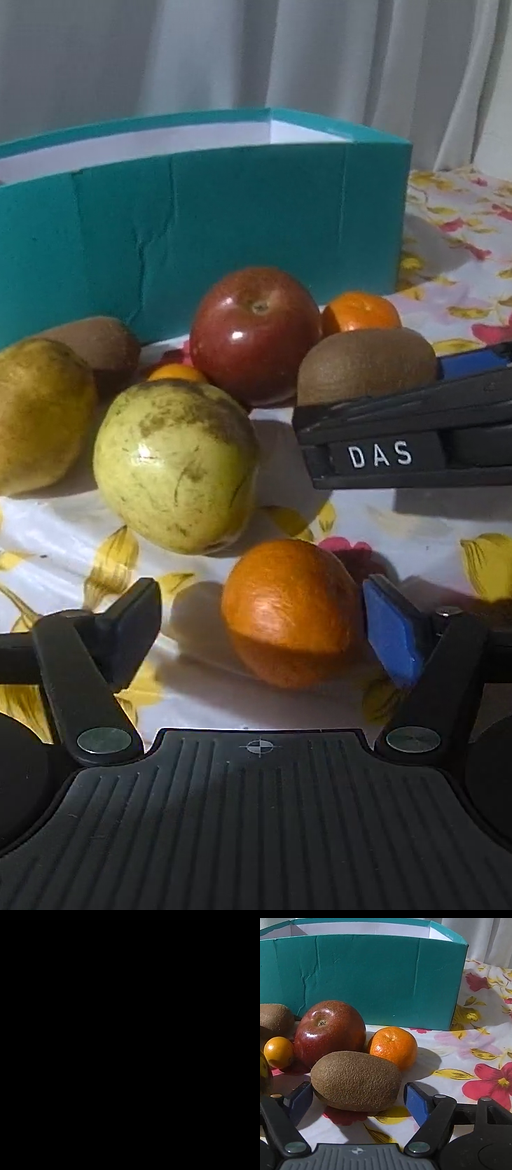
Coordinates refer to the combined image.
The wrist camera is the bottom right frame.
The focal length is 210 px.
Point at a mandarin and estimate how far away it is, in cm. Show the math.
Pixel: (392, 1046)
Opposite edges: (374, 1034), (416, 1058)
Span in pixels = sqrt((416 - 374)^2 + (1058 - 1034)^2) = 48 px
Physical span ≈ 4.4 cm
Distance = focal length * physical span / span in pixels = 210 * 4.4 / 48 = 19.3 cm
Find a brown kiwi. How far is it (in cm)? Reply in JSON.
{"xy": [356, 1081], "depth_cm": 13.6}
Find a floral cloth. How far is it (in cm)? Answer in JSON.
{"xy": [509, 1043], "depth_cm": 22.1}
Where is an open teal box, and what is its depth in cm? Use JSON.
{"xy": [349, 979], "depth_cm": 21.8}
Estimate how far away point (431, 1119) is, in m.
0.07
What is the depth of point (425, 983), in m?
0.21
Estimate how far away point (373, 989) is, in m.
0.22
